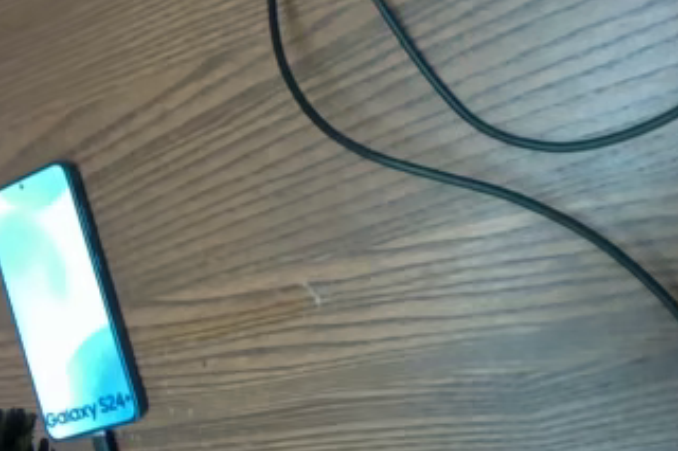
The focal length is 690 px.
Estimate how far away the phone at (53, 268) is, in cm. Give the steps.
Real size ≈ 15.6 cm
Edge pixels: (26, 175), (99, 428)
Size in pixels = √((99 - 26)² + (428 - 175)²) = 263 px
Distance from the camera = focal length · real size / size in pixels = 690 · 15.6 / 263 = 40.9 cm
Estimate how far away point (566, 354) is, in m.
0.315
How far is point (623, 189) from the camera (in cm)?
30.3
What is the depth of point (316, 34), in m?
0.351
